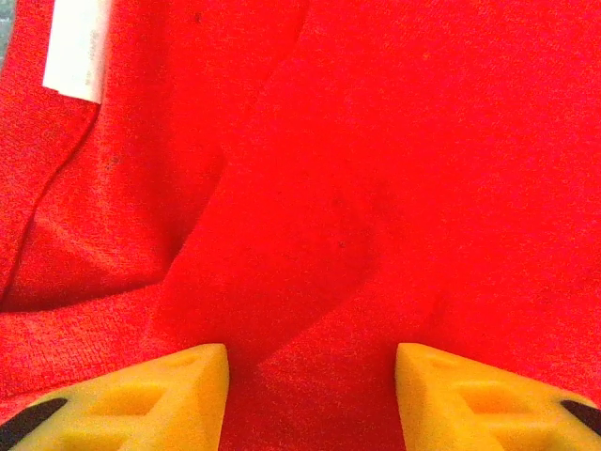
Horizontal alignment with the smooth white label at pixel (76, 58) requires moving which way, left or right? Easy: left.
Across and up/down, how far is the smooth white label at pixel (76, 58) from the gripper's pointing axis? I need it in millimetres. The in-plane displacement from the gripper axis to the smooth white label at pixel (76, 58) amounts to 55 mm to the left and 70 mm up.
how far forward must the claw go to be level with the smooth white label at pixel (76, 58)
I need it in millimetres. Close to 24 mm.
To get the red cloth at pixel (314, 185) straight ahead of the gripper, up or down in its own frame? In the gripper's own frame, the vertical direction toward the red cloth at pixel (314, 185) is up.
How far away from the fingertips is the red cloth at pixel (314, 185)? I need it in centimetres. About 4 cm from the red cloth at pixel (314, 185).
